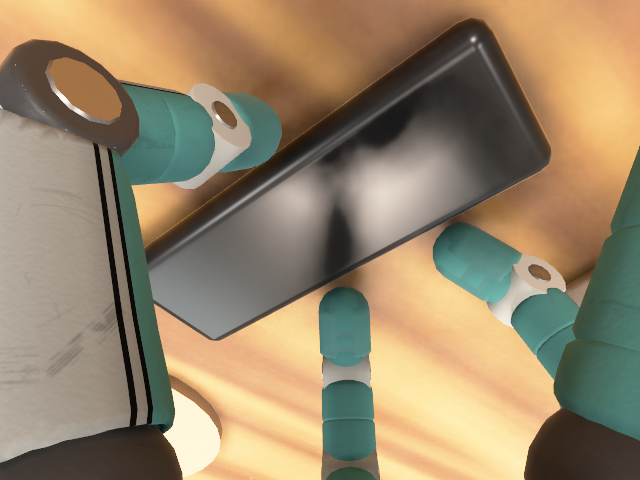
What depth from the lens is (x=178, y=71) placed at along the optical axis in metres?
0.12

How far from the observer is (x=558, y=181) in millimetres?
142

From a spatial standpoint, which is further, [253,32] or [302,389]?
[302,389]

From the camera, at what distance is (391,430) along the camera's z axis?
24.9cm

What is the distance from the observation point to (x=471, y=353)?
20.2 centimetres

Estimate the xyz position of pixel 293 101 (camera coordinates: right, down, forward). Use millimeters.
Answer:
(-7, -38, 126)

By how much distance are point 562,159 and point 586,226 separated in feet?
0.10

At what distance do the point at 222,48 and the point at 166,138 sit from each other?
2.05 inches

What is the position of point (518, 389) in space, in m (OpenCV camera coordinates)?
(0.097, 0.073, 0.221)

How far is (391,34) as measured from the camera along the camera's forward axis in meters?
0.11

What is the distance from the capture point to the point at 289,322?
0.620ft

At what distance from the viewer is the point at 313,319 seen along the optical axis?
7.39 inches

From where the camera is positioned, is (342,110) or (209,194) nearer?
(342,110)

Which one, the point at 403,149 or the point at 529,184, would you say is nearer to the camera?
the point at 403,149

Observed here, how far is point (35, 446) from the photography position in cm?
3.9

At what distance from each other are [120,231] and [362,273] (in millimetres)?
123

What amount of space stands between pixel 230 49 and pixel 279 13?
0.02 meters

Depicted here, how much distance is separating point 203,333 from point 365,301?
0.07 meters

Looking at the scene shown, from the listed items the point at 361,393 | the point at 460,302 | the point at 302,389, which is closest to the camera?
the point at 361,393

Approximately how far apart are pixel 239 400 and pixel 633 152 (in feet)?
0.65

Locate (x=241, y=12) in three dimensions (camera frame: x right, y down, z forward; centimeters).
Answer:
(-1.9, -5.6, 11.1)

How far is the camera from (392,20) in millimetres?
112

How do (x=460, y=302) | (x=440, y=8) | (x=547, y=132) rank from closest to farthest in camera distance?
(x=440, y=8) < (x=547, y=132) < (x=460, y=302)
